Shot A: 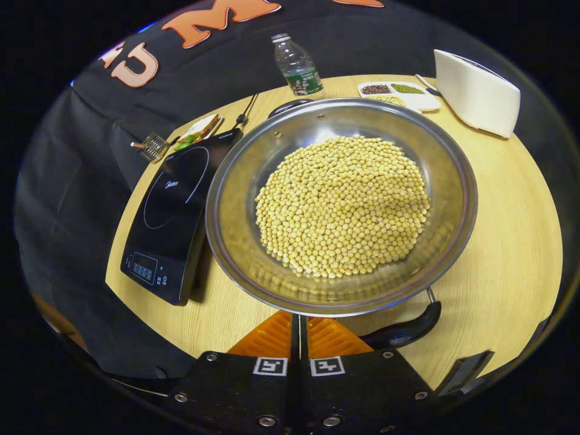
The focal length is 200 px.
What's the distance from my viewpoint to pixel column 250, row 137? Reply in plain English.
The estimated depth of pixel column 250, row 137 from the camera is 22.1 centimeters.

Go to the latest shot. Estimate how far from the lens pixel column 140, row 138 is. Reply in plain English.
Pixel column 140, row 138 lies at roughly 80.0 centimeters from the camera.

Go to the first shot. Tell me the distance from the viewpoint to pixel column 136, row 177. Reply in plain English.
The z-distance from the camera to pixel column 136, row 177 is 82.8 centimeters.

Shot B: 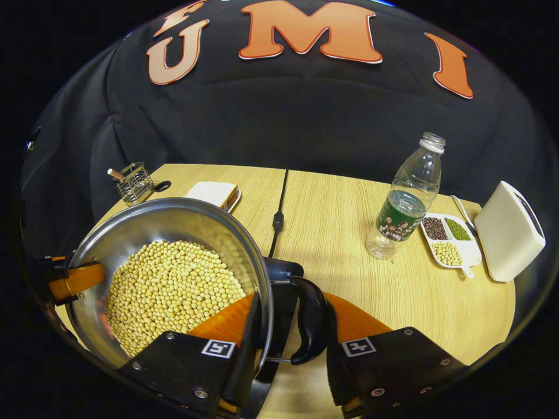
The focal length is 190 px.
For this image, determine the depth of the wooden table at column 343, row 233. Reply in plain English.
The wooden table at column 343, row 233 appears at a camera distance of 35.4 centimeters.

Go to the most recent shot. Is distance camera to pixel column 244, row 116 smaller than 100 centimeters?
yes

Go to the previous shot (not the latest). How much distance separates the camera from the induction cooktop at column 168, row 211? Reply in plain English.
The range from the camera to the induction cooktop at column 168, row 211 is 28.0 centimeters.

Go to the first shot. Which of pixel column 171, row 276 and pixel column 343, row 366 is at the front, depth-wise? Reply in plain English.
Checking pixel column 171, row 276 against pixel column 343, row 366, the one with less depth is pixel column 343, row 366.

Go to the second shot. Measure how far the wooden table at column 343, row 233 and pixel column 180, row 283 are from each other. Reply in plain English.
The segment joining the wooden table at column 343, row 233 and pixel column 180, row 283 has a length of 29.6 centimeters.

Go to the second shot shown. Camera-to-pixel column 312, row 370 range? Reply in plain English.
Looking through the camera, pixel column 312, row 370 is about 15.0 centimeters away.

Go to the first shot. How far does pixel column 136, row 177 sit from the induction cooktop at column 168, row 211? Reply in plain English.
Straight-line distance, the induction cooktop at column 168, row 211 to pixel column 136, row 177: 88.2 centimeters.

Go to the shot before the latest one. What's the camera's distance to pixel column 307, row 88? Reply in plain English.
The estimated depth of pixel column 307, row 88 from the camera is 30.1 centimeters.

